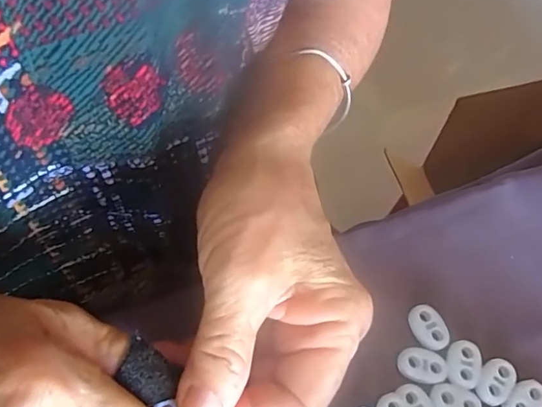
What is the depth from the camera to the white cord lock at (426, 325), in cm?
23.0
